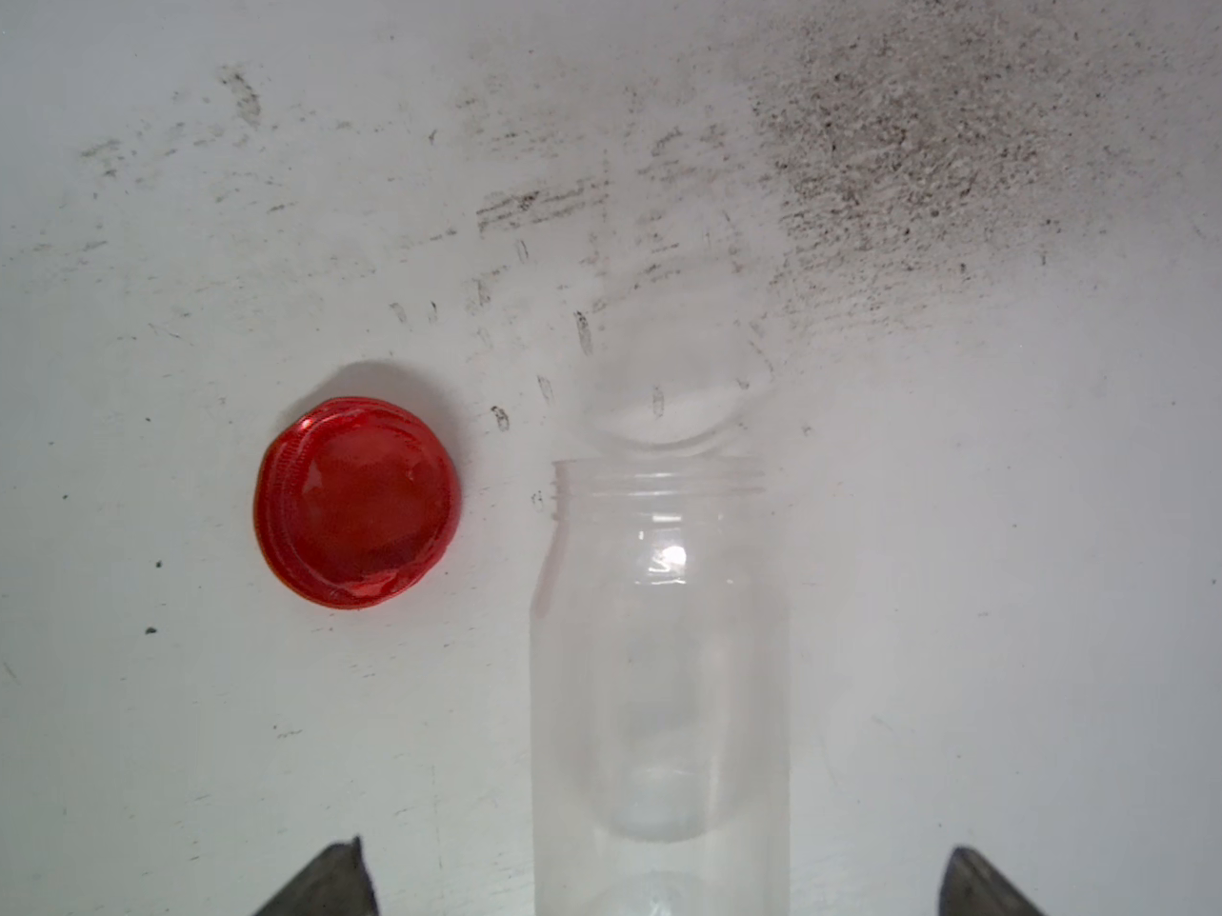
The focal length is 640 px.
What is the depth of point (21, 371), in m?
0.217
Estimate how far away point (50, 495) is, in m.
0.218
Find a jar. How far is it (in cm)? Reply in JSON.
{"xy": [657, 648], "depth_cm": 22.3}
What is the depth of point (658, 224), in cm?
21.8
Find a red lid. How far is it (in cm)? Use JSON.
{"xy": [359, 497], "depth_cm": 21.6}
